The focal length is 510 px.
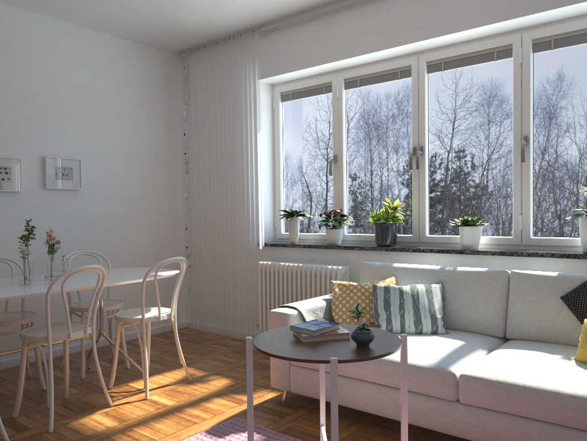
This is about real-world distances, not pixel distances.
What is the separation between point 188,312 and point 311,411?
2690 mm

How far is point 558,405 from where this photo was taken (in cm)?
216

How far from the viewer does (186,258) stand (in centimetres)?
546

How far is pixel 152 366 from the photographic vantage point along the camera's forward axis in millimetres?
4055

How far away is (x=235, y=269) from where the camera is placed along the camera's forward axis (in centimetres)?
487

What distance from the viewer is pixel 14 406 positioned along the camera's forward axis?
128 inches

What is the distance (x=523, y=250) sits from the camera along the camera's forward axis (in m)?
3.40

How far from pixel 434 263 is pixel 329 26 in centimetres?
212

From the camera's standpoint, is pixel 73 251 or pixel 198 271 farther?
pixel 198 271

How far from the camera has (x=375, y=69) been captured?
13.8 feet

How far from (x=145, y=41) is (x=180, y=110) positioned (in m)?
0.77

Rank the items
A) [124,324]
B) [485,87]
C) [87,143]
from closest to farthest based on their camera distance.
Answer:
[124,324] < [485,87] < [87,143]

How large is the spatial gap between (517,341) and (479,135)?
1551mm

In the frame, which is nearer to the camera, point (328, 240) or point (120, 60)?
point (328, 240)

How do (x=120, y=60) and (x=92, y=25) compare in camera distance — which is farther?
(x=120, y=60)

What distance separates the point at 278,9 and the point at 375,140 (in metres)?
1.36

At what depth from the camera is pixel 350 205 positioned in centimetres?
444

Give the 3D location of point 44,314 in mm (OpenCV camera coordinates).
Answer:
(-2116, 721, 4319)

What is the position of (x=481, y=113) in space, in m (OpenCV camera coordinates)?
(1.37, -0.84, 3.70)

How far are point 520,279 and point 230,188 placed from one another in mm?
2814

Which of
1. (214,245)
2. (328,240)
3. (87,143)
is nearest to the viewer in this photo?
(328,240)

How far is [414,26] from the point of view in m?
3.74

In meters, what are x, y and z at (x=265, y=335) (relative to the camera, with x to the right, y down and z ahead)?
(-0.12, 0.46, 2.23)
